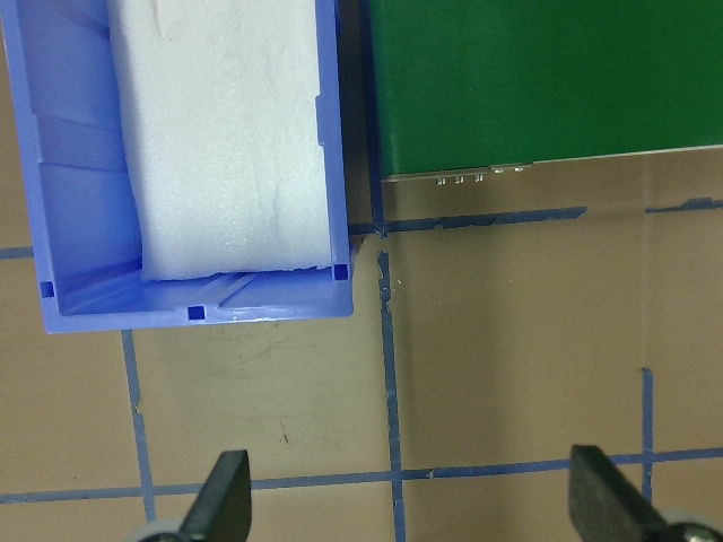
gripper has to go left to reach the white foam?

yes

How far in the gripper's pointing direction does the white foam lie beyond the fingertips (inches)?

around 10.3 inches

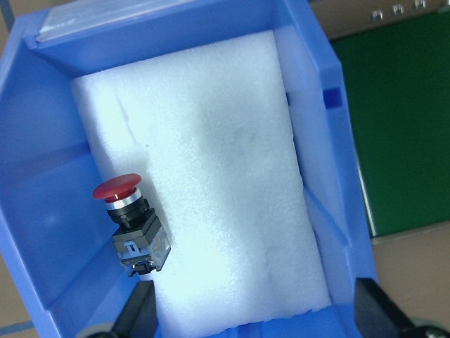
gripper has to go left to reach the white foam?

yes

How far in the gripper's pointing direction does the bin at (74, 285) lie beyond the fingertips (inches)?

around 2.4 inches

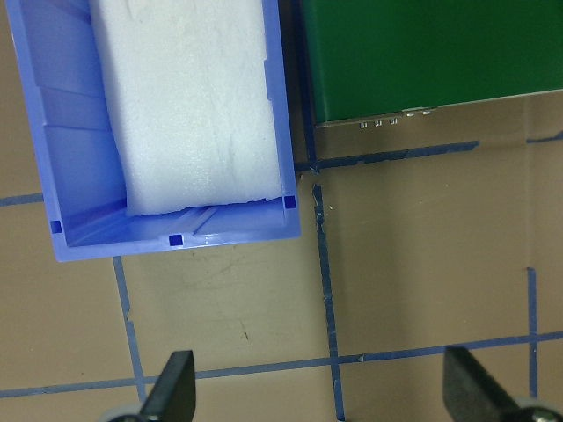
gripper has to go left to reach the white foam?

yes

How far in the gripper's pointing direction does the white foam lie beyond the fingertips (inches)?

around 10.0 inches

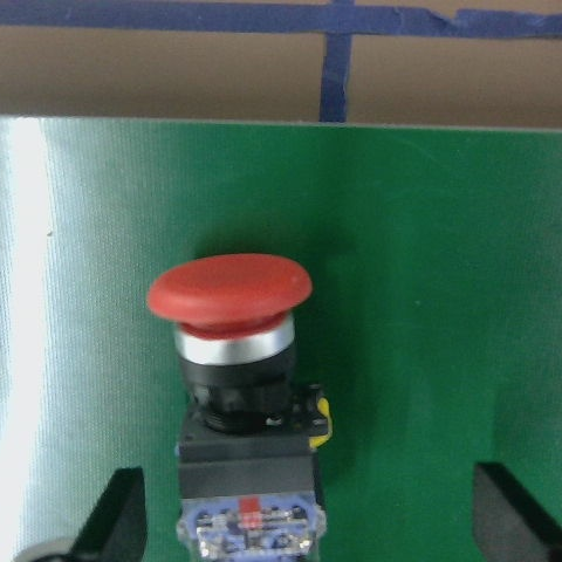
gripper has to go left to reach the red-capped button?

yes

